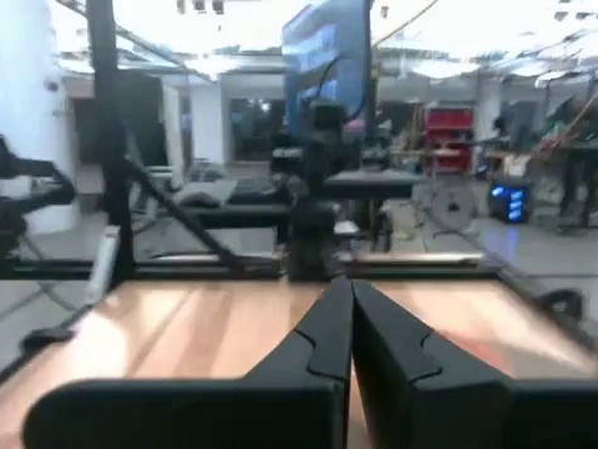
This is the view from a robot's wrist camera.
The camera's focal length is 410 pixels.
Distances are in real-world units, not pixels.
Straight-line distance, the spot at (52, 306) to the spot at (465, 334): 26 in.
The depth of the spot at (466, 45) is 194 in.
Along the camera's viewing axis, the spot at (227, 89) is 184 in out.
